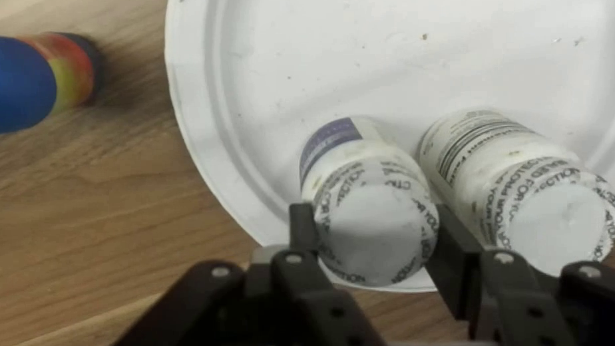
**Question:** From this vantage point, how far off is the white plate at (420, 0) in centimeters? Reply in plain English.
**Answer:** I'd estimate 21.4 cm.

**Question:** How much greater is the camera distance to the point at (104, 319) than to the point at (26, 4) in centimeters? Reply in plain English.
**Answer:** The point at (104, 319) is 5.3 cm farther back.

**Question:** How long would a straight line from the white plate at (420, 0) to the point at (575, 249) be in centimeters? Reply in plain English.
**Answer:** It comes to 11.9 cm.

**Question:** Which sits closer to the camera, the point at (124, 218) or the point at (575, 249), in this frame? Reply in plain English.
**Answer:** The point at (575, 249) is closer to the camera.

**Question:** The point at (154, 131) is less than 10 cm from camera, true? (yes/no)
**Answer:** No.

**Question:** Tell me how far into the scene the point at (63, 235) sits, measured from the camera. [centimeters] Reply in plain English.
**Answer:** 24.6 cm or so.

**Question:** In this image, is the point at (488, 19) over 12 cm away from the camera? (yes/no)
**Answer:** Yes.

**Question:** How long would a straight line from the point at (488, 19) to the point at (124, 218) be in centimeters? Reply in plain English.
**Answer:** Straight line: 19.7 cm.

